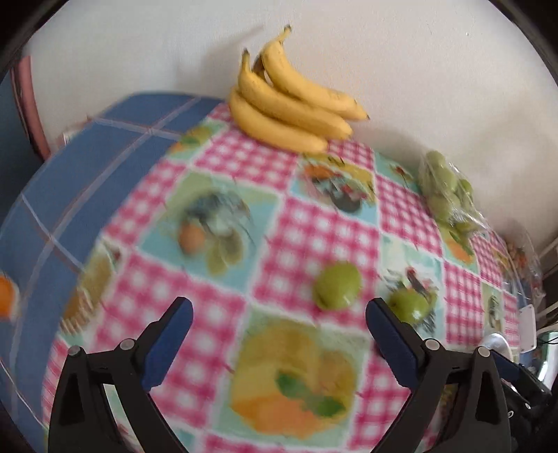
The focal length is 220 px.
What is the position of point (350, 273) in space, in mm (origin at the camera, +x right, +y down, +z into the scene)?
(61, 28, 172)

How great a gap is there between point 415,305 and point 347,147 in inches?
10.90

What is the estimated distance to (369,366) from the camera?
16.2 centimetres

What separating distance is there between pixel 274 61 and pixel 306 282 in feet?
0.94

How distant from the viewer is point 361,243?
0.23 meters

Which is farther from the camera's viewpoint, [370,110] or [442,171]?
[370,110]

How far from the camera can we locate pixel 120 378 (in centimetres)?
4.4

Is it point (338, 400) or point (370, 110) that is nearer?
point (338, 400)

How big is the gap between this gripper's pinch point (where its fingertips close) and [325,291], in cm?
5.0

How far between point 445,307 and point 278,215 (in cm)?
25.1

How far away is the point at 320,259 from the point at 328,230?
0.04 m

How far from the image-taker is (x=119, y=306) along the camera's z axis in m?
0.14

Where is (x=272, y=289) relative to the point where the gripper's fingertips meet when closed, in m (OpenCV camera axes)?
(-0.005, 0.009, 0.055)

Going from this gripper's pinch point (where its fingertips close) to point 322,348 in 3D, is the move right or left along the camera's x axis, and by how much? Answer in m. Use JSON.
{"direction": "right", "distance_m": 0.039}

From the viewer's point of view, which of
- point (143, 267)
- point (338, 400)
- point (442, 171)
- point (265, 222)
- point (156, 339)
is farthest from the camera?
point (442, 171)

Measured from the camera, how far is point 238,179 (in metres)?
0.24

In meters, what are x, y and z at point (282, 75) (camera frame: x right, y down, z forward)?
(0.006, -0.223, 0.228)

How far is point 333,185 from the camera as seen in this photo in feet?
0.88

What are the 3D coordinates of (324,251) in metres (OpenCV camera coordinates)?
(0.047, 0.012, 0.215)

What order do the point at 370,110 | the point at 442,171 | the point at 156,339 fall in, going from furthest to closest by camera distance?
the point at 370,110 > the point at 442,171 > the point at 156,339

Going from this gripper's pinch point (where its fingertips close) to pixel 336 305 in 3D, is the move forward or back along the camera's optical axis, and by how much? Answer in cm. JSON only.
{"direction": "forward", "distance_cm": 3.2}

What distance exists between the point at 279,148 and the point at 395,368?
294mm

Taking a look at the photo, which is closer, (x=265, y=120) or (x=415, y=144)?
(x=265, y=120)

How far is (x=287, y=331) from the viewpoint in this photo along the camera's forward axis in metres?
0.17

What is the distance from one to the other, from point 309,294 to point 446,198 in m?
0.26

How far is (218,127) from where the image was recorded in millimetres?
294

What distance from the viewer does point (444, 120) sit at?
25.6 centimetres
